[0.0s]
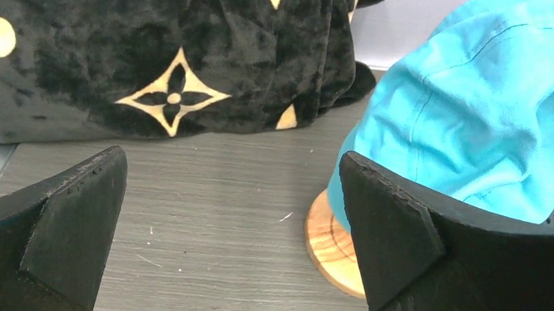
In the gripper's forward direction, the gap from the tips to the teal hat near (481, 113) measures 0.047 meters.
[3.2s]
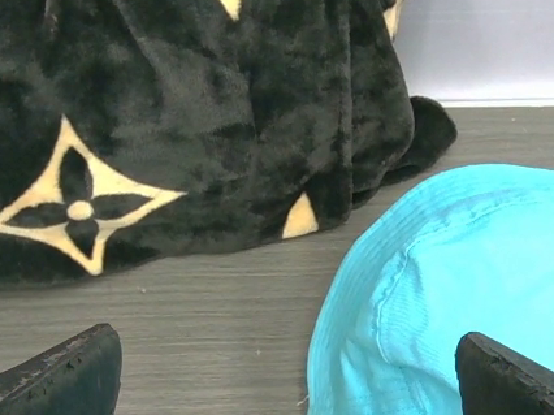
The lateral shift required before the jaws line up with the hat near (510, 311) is 0.094 meters to the right.
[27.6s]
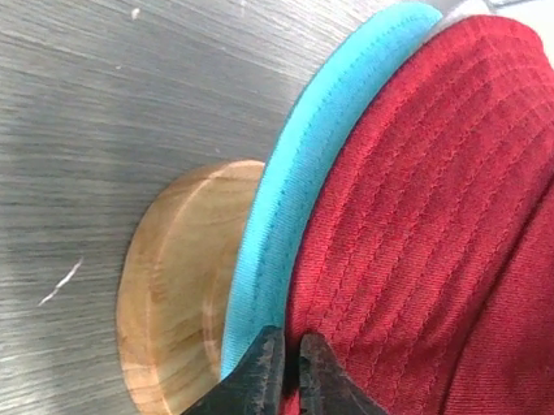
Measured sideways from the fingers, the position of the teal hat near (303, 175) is 0.005 meters to the right.
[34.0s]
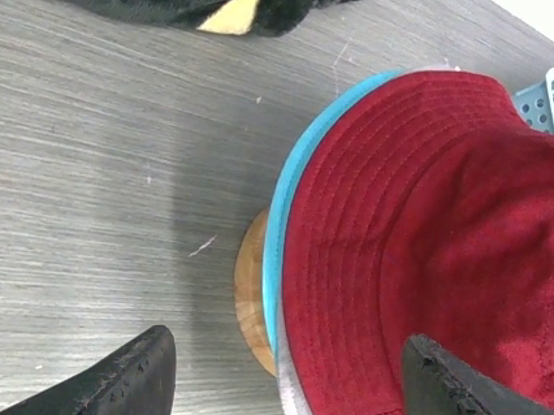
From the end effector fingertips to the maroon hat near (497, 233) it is 0.122 meters.
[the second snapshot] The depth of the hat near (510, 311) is 0.237 meters.
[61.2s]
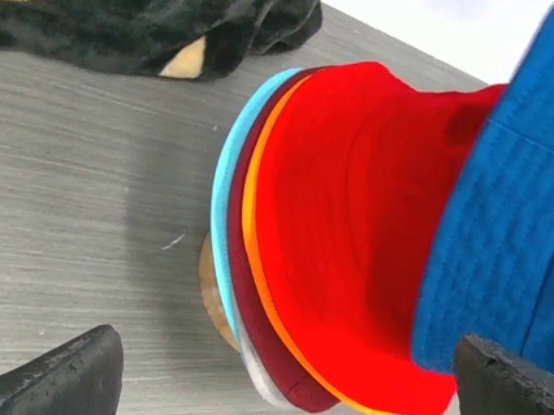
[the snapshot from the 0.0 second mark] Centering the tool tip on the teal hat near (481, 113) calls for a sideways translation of 0.141 meters to the right.
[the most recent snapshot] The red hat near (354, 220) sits 0.307 meters from the camera.
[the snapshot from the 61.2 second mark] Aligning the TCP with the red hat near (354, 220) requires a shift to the right.
